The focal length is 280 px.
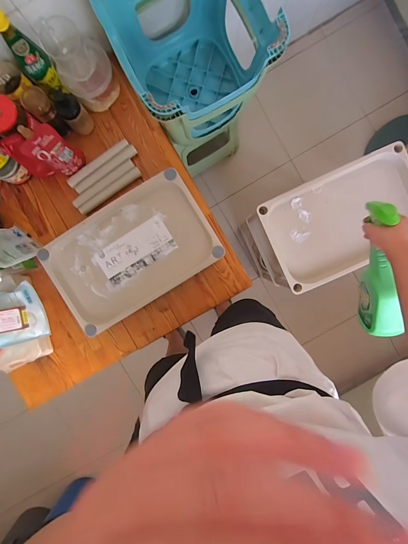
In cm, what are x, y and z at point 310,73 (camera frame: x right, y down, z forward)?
(51.4, -95.9, 132.8)

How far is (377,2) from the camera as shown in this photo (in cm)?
122.9

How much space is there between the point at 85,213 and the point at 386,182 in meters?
0.87

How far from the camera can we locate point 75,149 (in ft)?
2.47

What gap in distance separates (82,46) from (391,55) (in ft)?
4.51

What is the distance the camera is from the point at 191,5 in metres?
0.77

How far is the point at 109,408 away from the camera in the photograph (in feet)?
4.18

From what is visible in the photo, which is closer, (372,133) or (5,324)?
(5,324)

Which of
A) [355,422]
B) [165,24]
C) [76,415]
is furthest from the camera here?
[76,415]

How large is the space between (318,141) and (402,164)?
72.2cm

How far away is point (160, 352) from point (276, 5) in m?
1.52

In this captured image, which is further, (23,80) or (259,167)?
(259,167)

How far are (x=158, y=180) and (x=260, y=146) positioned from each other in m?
0.75

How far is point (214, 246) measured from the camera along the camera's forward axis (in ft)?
2.44

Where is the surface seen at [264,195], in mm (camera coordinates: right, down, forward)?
(291, -366, 1316)

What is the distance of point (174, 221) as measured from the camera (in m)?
0.77

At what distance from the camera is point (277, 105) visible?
1376 mm

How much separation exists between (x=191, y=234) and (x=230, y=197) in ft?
2.11

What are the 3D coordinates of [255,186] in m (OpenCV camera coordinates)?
(0.248, -0.409, 1.322)

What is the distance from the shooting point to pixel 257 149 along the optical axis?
1.29m

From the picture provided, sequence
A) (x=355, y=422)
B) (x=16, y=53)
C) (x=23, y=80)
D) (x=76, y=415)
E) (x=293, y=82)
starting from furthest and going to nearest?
(x=293, y=82)
(x=76, y=415)
(x=23, y=80)
(x=16, y=53)
(x=355, y=422)

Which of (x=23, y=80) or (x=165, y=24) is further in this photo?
(x=165, y=24)

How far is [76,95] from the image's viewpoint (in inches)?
28.71
